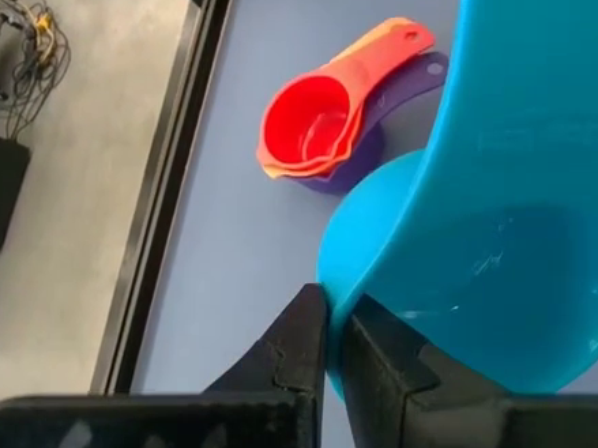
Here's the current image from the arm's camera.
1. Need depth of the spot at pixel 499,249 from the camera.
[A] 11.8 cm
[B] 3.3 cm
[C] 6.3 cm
[A] 11.8 cm
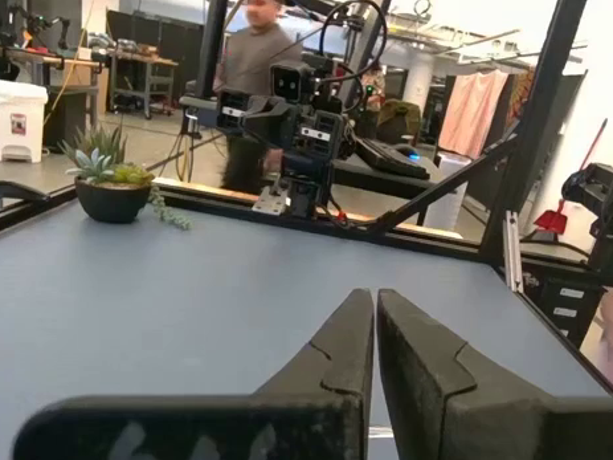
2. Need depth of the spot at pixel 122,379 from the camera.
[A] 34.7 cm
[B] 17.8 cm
[A] 34.7 cm
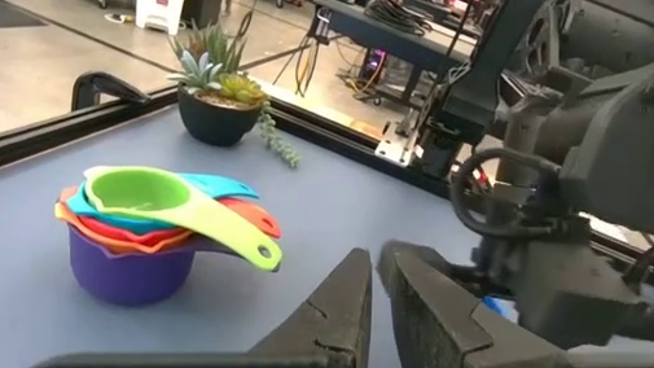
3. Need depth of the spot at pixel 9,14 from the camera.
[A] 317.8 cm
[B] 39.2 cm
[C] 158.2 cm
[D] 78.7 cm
[A] 317.8 cm
